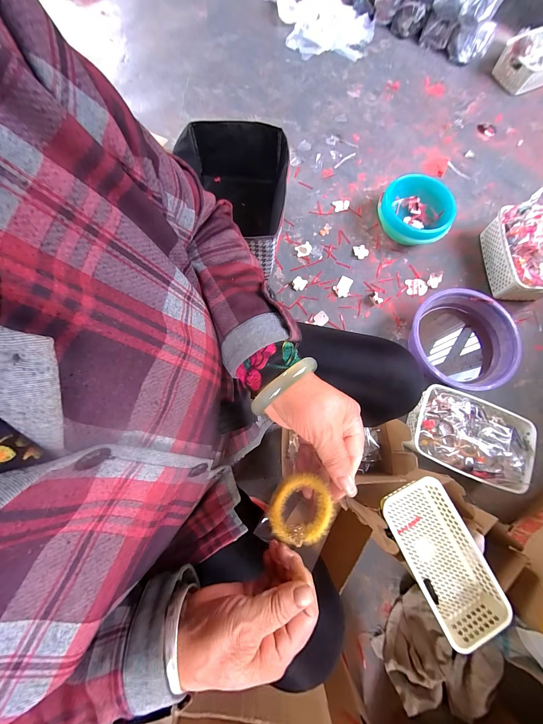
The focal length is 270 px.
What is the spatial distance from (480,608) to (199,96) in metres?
1.81

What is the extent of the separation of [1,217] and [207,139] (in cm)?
98.4

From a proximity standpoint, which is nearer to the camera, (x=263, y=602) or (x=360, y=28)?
(x=263, y=602)

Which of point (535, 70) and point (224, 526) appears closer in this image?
point (224, 526)

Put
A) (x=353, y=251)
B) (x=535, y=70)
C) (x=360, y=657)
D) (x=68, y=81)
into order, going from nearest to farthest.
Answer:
(x=68, y=81) → (x=360, y=657) → (x=353, y=251) → (x=535, y=70)

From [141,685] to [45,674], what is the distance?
6.8cm

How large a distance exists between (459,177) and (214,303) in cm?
124.4

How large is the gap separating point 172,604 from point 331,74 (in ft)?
5.39

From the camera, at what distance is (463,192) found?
98.2cm

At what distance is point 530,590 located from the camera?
0.54 metres

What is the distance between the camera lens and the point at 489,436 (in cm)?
67.2

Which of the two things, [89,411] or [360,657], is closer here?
[89,411]

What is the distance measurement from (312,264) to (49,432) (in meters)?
0.88

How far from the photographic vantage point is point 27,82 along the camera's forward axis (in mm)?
111

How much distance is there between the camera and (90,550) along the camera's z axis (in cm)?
16.8

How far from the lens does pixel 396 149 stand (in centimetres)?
99.3

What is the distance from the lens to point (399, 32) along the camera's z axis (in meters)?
1.11

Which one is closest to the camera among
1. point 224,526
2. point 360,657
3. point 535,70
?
point 224,526

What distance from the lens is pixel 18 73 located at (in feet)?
0.36

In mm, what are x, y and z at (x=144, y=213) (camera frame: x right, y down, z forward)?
(-82, -96, 172)

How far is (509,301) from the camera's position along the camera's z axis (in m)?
0.89

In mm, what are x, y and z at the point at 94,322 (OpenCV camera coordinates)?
(-93, -21, 139)

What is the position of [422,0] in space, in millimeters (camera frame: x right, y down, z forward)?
(585, -1402, 1028)
